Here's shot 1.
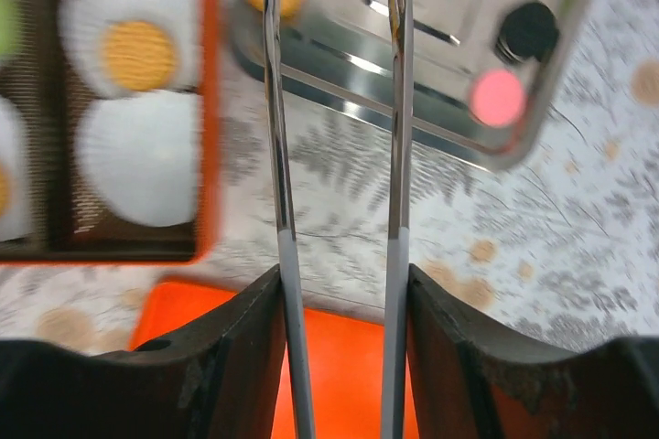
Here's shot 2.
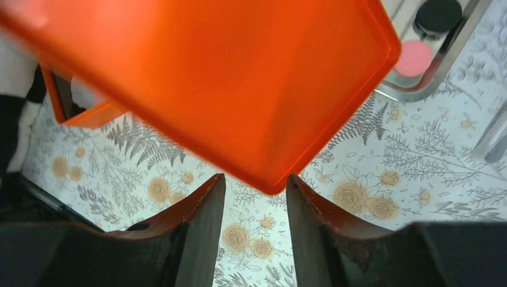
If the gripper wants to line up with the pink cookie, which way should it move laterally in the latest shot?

Right

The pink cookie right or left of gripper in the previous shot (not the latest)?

Right

